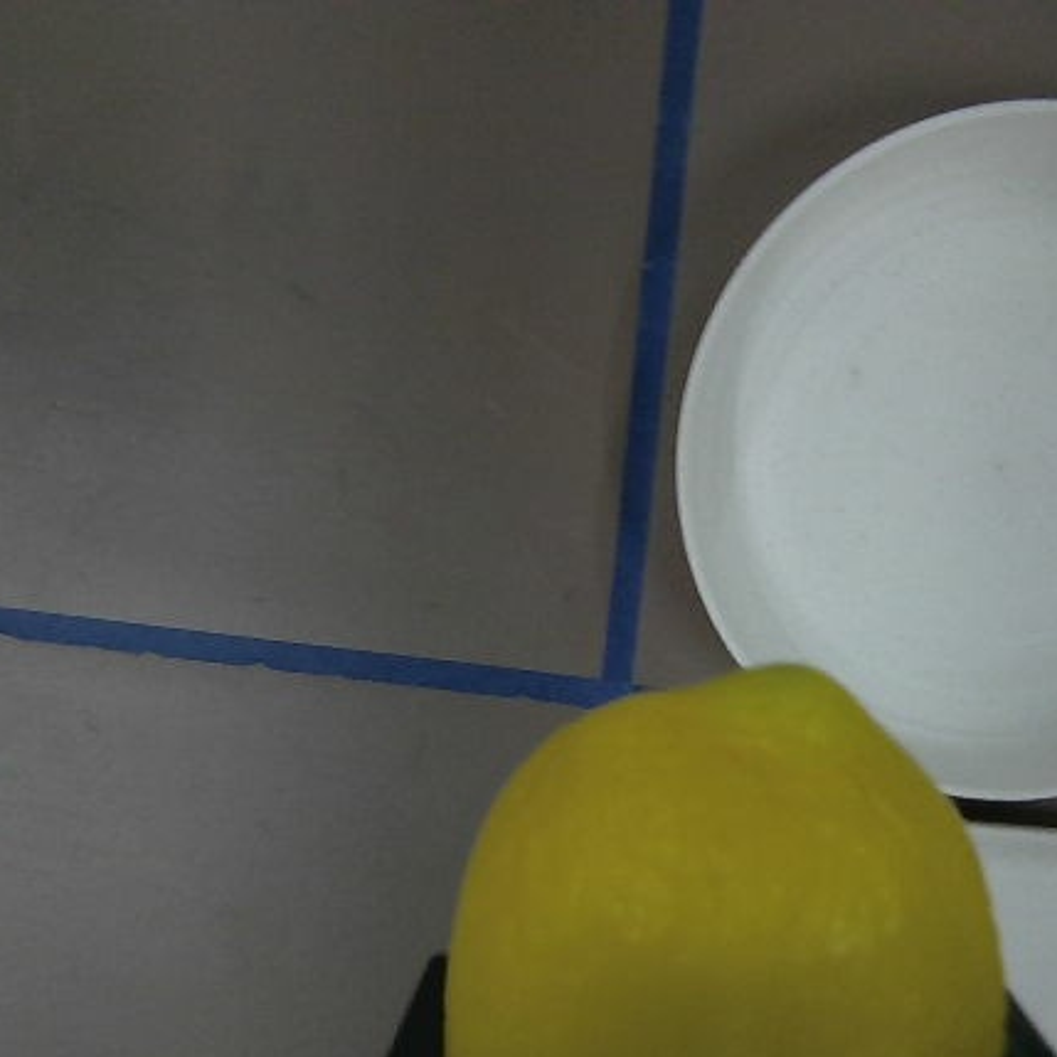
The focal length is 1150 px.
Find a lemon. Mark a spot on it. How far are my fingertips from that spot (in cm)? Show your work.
Where the fingertips would meet: at (697, 1003), depth: about 16.0 cm
Lemon: at (725, 967), depth: about 11.4 cm
Ahead = object depth - fingertip depth = 11.4 - 16.0 = -4.6 cm
Right of the fingertips: about -0.1 cm
Down from the fingertips: about -2.0 cm
Total distance = sqrt(ahead^2 + right^2 + down^2) = sqrt((-4.6)^2 + (-0.1)^2 + (-2.0)^2) = 5.0 cm
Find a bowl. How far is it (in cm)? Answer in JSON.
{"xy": [1028, 449], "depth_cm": 35.1}
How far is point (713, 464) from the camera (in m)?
0.341
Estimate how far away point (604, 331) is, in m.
0.351
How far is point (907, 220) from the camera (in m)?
0.335
